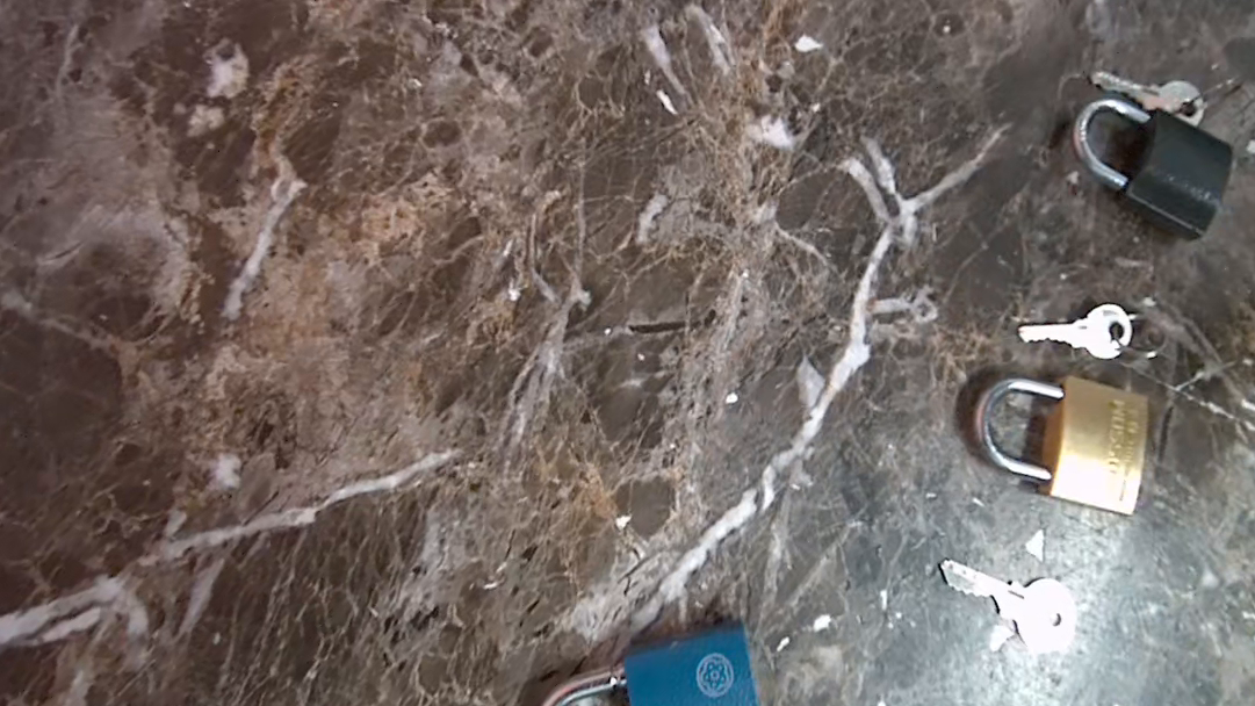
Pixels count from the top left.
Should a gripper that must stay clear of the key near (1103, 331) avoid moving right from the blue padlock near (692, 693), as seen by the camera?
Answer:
yes
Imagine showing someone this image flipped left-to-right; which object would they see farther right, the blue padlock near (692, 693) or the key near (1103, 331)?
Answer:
the blue padlock
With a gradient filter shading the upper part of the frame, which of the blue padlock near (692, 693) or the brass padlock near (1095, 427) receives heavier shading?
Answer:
the brass padlock
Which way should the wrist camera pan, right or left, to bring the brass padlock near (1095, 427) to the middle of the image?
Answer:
right
